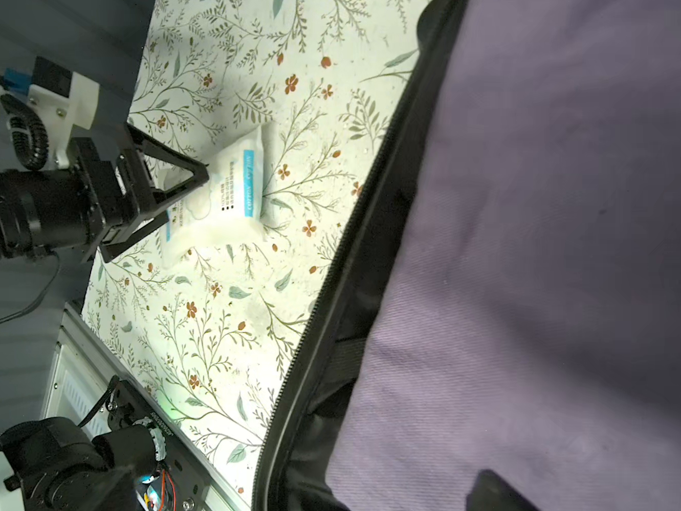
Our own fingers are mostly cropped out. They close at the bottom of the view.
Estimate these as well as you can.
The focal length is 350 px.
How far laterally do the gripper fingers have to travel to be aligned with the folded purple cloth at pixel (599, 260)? right: 0.115 meters
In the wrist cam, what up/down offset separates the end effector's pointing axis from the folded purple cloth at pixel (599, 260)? up: 0.039 meters
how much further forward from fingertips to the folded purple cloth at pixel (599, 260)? 0.060 meters
